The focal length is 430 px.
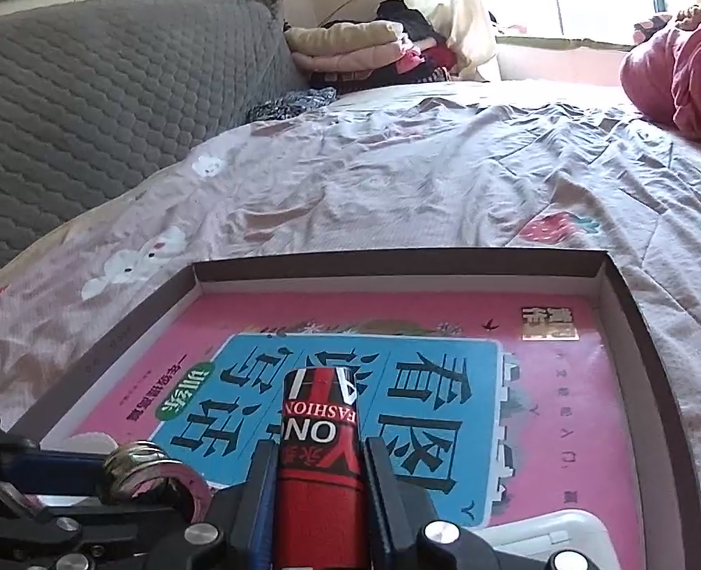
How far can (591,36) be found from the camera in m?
2.110

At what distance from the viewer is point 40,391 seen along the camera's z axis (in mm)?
268

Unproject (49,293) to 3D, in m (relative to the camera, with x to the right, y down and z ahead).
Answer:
(-0.339, -0.002, 0.399)

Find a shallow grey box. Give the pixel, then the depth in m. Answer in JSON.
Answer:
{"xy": [662, 389], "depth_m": 0.132}

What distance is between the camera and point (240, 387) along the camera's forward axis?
0.727 ft

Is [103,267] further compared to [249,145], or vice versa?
[249,145]

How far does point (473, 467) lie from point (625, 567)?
0.243ft

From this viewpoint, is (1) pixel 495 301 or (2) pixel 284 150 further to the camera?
(2) pixel 284 150

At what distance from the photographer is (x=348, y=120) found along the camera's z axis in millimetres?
857

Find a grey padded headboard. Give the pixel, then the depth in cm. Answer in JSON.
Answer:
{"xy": [14, 120], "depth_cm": 62.4}

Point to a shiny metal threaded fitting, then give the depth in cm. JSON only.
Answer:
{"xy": [150, 468], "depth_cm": 13.2}

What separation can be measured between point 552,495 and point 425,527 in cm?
8.7

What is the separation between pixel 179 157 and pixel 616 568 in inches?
47.44

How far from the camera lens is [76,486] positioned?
13.1 cm

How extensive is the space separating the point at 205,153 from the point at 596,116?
0.746m

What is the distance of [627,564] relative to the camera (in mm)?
98

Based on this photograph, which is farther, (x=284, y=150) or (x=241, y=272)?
(x=284, y=150)

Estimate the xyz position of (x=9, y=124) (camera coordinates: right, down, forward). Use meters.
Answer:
(-0.669, -0.357, 0.615)

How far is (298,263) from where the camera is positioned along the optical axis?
11.78 inches

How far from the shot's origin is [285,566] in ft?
0.267
